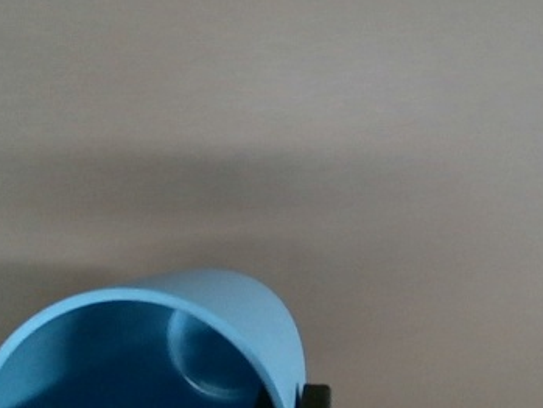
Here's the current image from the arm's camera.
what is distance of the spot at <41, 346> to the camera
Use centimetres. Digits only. 16
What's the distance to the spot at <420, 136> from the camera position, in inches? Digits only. 14
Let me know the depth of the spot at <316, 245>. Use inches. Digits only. 13
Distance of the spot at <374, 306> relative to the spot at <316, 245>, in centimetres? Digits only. 5
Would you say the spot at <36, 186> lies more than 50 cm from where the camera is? no
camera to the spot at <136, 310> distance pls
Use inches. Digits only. 8
